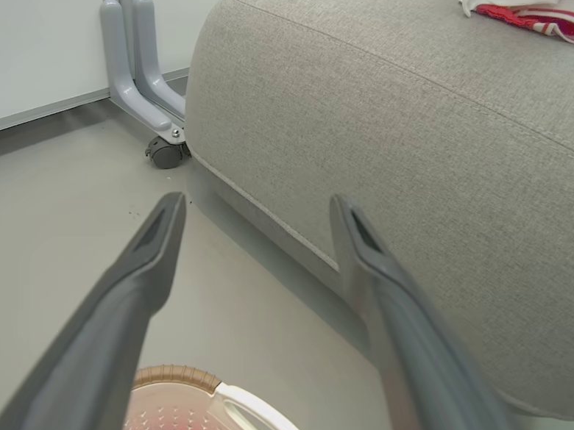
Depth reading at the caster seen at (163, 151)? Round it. 0.60 m
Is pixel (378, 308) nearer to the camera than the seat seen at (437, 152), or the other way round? pixel (378, 308)
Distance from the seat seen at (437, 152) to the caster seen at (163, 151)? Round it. 0.46 m
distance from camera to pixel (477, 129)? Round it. 0.28 m
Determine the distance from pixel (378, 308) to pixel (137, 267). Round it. 0.05 m
